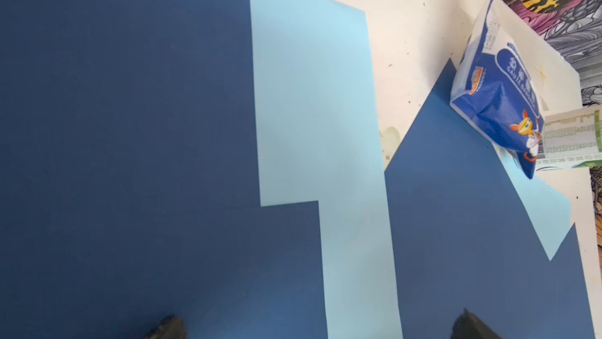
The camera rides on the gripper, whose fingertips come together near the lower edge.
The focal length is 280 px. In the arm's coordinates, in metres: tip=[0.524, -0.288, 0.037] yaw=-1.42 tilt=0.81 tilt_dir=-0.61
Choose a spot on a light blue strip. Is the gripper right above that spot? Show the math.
Light blue strip: at (321, 126)
Spot straight below the gripper: (280, 304)
Offset right in the picture ≈ 0.023 m
Offset up in the picture ≈ 0.076 m
Picture right, in the arm's axes = (cos(yaw), sin(yaw)) = (cos(-1.42), sin(-1.42)) = (0.150, -0.989)
Picture up, in the arm's axes = (-sin(yaw), cos(yaw)) = (0.989, 0.150)
Move = offset right × picture right + offset up × picture up = 0.023 × (0.150, -0.989) + 0.076 × (0.989, 0.150) = (0.079, -0.011) m
New position = tip + move = (0.524, -0.288) + (0.079, -0.011) = (0.603, -0.299) m
Length of the move = √(0.079² + (-0.011)²) = 0.080 m
Lined up (within 0.02 m)? 0.080 ≥ 0.02, so no
